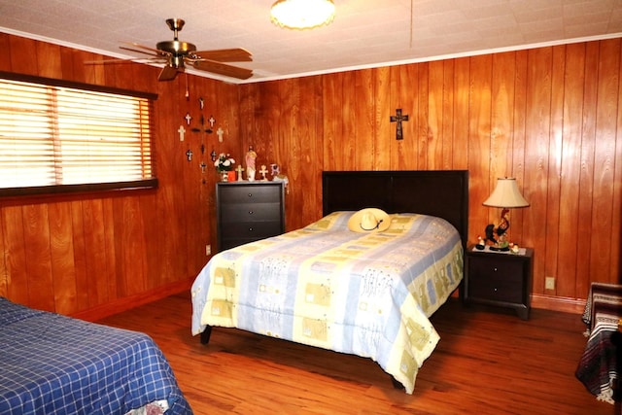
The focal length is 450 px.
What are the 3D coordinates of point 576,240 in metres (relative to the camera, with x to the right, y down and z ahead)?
(2.30, 0.29, 3.93)

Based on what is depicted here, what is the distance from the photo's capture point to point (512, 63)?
4066mm

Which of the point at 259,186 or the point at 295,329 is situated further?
the point at 259,186

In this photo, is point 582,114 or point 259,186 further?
point 259,186

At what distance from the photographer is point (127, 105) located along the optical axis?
4.20 m

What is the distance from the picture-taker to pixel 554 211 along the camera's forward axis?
4.00 metres

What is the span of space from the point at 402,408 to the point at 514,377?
0.81 meters

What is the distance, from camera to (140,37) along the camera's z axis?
3.58 meters

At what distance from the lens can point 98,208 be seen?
3.99 m

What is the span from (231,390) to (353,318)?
0.85 meters

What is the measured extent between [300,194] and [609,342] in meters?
3.38

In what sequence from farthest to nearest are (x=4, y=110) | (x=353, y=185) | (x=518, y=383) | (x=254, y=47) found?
(x=353, y=185), (x=254, y=47), (x=4, y=110), (x=518, y=383)

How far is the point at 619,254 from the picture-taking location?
3.78 metres

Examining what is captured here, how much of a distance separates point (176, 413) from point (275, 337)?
1230 millimetres

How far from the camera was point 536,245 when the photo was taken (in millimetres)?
4098

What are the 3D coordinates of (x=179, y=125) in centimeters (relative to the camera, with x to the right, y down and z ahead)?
(-138, -85, 474)

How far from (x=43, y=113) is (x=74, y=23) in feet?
2.54

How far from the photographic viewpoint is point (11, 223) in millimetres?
3361

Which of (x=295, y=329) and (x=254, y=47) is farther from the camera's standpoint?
(x=254, y=47)

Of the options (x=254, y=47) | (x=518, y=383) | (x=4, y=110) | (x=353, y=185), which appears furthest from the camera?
(x=353, y=185)

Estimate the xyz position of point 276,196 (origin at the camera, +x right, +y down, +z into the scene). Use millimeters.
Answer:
(-374, -116, 4918)

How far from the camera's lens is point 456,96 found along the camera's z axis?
434 centimetres

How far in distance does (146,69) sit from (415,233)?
2.97m
